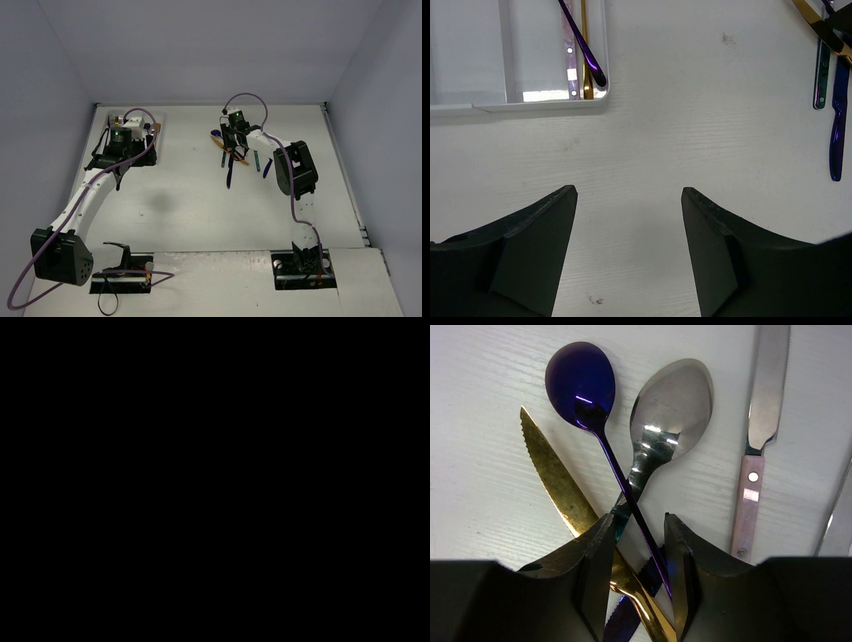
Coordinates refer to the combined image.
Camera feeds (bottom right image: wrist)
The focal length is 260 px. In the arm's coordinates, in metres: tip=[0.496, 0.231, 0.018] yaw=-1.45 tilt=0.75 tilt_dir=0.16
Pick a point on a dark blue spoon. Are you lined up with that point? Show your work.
Dark blue spoon: pixel (579, 382)
Going straight down, the gripper lands at: (639, 516)
Gap right in the image ≈ -0.031 m
Gap up in the image ≈ 0.076 m
Image right, in the arm's axes = (cos(yaw), sin(yaw)) = (cos(-1.45), sin(-1.45)) = (0.121, -0.993)
Image up, in the arm's axes = (-sin(yaw), cos(yaw)) = (0.993, 0.121)
Move = gap right · image right + gap up · image up = -0.031 · (0.121, -0.993) + 0.076 · (0.993, 0.121) = (0.072, 0.040) m
Target = tip + move = (0.496, 0.231) + (0.072, 0.040) = (0.568, 0.271) m
Length of the move = √(0.072² + 0.040²) = 0.082 m
Lined up (within 0.02 m)? 0.082 ≥ 0.02, so no
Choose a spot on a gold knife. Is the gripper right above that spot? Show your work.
Gold knife: pixel (555, 476)
Going straight down, the gripper lands at: (639, 516)
Gap right in the image ≈ -0.049 m
Gap up in the image ≈ 0.024 m
Image right, in the arm's axes = (cos(yaw), sin(yaw)) = (cos(-1.45), sin(-1.45)) = (0.121, -0.993)
Image up, in the arm's axes = (-sin(yaw), cos(yaw)) = (0.993, 0.121)
Move = gap right · image right + gap up · image up = -0.049 · (0.121, -0.993) + 0.024 · (0.993, 0.121) = (0.018, 0.052) m
Target = tip + move = (0.496, 0.231) + (0.018, 0.052) = (0.514, 0.283) m
Length of the move = √(0.018² + 0.052²) = 0.055 m
Lined up (within 0.02 m)? 0.055 ≥ 0.02, so no
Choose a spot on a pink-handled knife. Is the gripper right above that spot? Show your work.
Pink-handled knife: pixel (751, 490)
Going straight down, the gripper lands at: (639, 516)
Gap right in the image ≈ 0.064 m
Gap up in the image ≈ 0.015 m
Image right, in the arm's axes = (cos(yaw), sin(yaw)) = (cos(-1.45), sin(-1.45)) = (0.121, -0.993)
Image up, in the arm's axes = (-sin(yaw), cos(yaw)) = (0.993, 0.121)
Move = gap right · image right + gap up · image up = 0.064 · (0.121, -0.993) + 0.015 · (0.993, 0.121) = (0.023, -0.062) m
Target = tip + move = (0.496, 0.231) + (0.023, -0.062) = (0.519, 0.169) m
Length of the move = √(0.023² + (-0.062)²) = 0.066 m
Lined up (within 0.02 m)? 0.066 ≥ 0.02, so no
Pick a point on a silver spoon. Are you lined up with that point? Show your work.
Silver spoon: pixel (674, 404)
Going straight down, the gripper lands at: (639, 516)
Gap right in the image ≈ 0.020 m
Gap up in the image ≈ 0.064 m
Image right, in the arm's axes = (cos(yaw), sin(yaw)) = (cos(-1.45), sin(-1.45)) = (0.121, -0.993)
Image up, in the arm's axes = (-sin(yaw), cos(yaw)) = (0.993, 0.121)
Move = gap right · image right + gap up · image up = 0.020 · (0.121, -0.993) + 0.064 · (0.993, 0.121) = (0.066, -0.012) m
Target = tip + move = (0.496, 0.231) + (0.066, -0.012) = (0.562, 0.219) m
Length of the move = √(0.066² + (-0.012)²) = 0.067 m
Lined up (within 0.02 m)? 0.067 ≥ 0.02, so no
